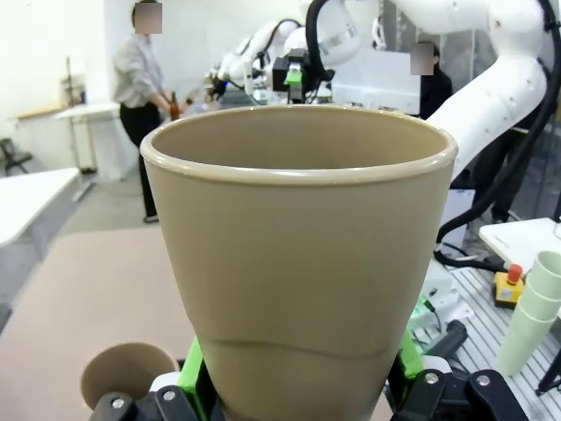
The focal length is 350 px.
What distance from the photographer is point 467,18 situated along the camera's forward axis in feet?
1.687

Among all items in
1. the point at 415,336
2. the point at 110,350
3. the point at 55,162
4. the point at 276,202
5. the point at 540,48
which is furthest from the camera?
the point at 55,162

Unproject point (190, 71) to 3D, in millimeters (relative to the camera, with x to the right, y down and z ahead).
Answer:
(-1263, -1958, 4605)

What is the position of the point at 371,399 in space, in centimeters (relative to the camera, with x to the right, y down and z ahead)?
(3.0, 6.1, 10.1)

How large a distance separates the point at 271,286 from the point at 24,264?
2650mm

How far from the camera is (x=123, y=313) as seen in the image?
526 mm

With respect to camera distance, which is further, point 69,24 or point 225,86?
point 69,24

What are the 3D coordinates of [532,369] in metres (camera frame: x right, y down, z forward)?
(0.519, 0.323, 0.536)

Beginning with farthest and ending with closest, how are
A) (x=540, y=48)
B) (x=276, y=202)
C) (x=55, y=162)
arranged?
(x=55, y=162) > (x=540, y=48) > (x=276, y=202)

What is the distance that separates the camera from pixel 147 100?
206.4cm

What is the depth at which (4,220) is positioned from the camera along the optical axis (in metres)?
0.845

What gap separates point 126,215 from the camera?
2.650 metres

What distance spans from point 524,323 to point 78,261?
0.870 metres

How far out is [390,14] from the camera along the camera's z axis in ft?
14.039

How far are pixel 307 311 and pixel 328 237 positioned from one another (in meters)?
0.019

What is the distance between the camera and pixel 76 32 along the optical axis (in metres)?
3.591

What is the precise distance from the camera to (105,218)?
2608 millimetres

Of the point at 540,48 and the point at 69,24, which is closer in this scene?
the point at 540,48

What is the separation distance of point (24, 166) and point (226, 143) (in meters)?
4.497

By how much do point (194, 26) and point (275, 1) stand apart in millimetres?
1173

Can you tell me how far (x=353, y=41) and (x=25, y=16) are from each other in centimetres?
499.0

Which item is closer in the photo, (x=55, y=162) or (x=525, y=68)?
(x=525, y=68)

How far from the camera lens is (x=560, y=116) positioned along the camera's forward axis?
2.281 metres
